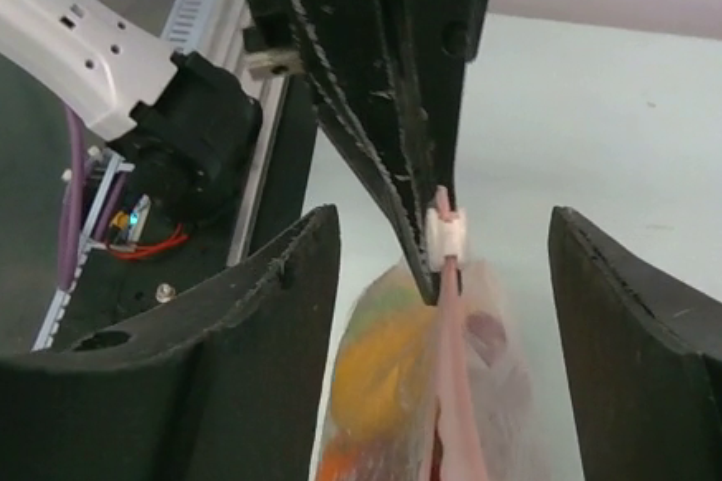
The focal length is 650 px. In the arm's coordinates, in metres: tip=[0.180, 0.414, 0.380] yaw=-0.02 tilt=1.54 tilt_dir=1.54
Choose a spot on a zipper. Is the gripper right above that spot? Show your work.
Zipper: pixel (458, 425)
Spot straight below the gripper: (427, 291)
Error right in the image ~ 0.009 m
Error up in the image ~ -0.034 m
Image right, in the arm's axes = (cos(yaw), sin(yaw)) = (cos(-0.02), sin(-0.02)) = (1.000, -0.020)
Image up, in the arm's axes = (-sin(yaw), cos(yaw)) = (0.020, 1.000)
Move = error right * image right + error up * image up = 0.009 * (1.000, -0.020) + (-0.034) * (0.020, 1.000) = (0.008, -0.034) m
Target = tip + move = (0.180, 0.414) + (0.008, -0.034) = (0.188, 0.380) m
Length of the move = sqrt(0.008**2 + (-0.034)**2) = 0.035 m
Lined up (within 0.02 m)? 0.035 >= 0.02, so no
